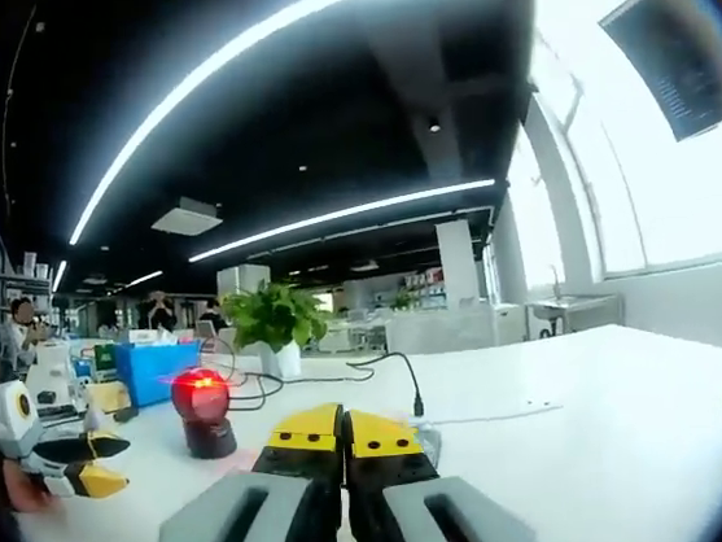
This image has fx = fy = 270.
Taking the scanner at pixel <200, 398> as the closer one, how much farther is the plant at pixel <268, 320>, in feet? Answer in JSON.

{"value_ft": 1.6}

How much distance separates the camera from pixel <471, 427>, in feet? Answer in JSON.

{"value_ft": 1.1}

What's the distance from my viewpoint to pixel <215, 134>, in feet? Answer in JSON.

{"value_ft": 7.4}

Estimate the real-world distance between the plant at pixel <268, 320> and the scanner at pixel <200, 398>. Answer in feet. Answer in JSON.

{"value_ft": 1.6}

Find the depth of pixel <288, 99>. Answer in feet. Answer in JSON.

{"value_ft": 6.8}

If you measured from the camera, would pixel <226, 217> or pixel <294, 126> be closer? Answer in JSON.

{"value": "pixel <294, 126>"}

